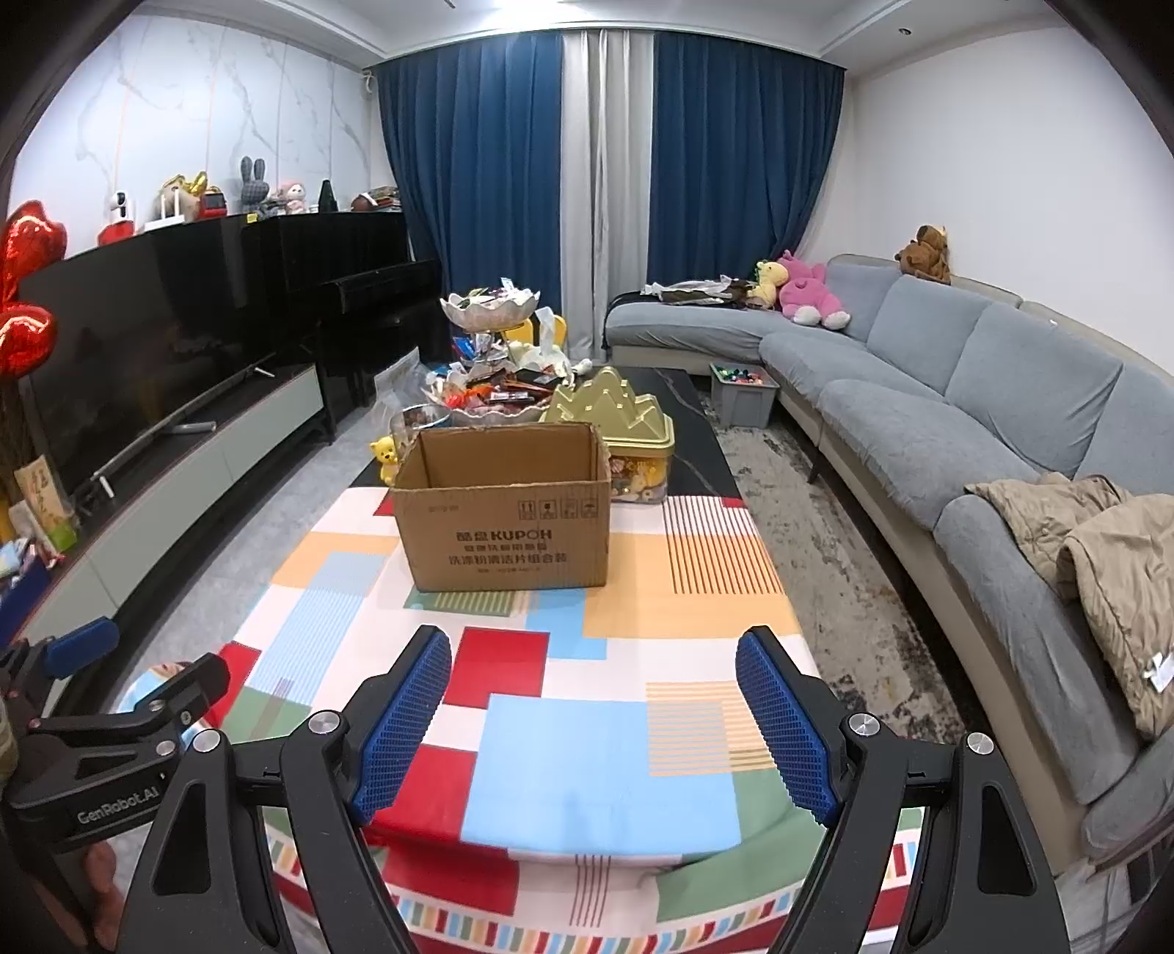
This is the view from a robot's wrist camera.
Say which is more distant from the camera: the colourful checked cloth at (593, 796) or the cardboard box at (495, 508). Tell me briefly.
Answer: Farther: the cardboard box
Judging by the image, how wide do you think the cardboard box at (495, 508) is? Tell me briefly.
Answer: I'd put it at 230 mm.
